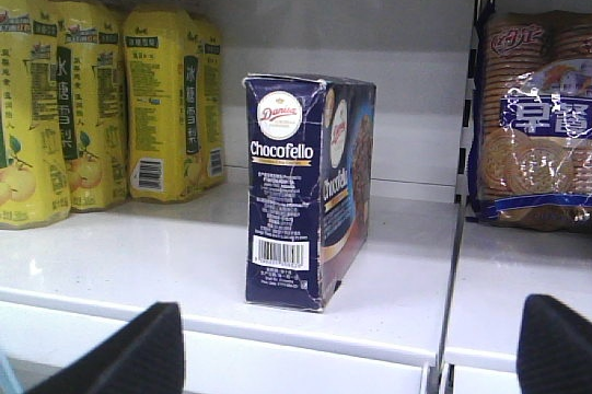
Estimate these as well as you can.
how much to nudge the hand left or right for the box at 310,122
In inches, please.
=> About 0.7 in to the left.
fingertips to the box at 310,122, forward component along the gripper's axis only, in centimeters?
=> I'd say 15.8 cm.
